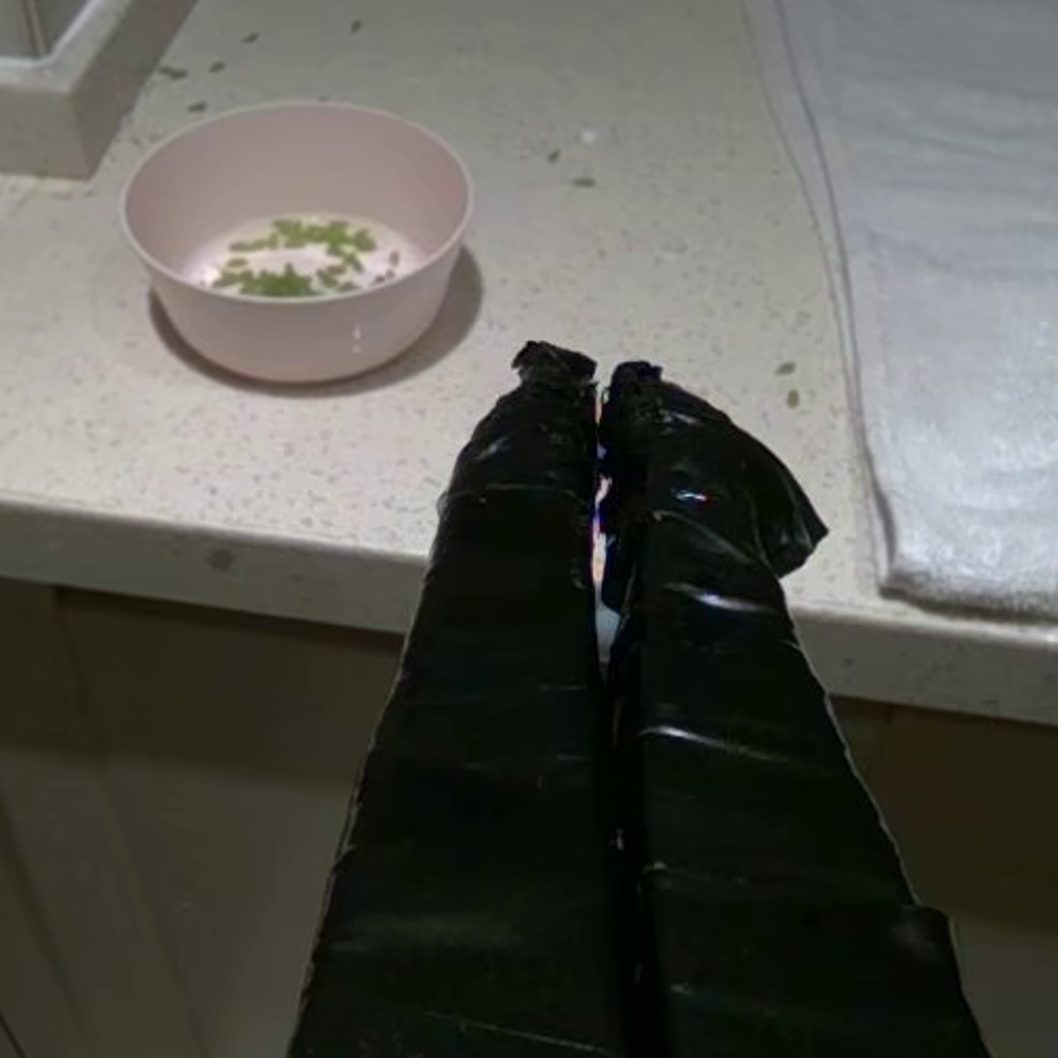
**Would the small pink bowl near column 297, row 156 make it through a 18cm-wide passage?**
yes

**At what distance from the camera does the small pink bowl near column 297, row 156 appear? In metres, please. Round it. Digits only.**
0.52

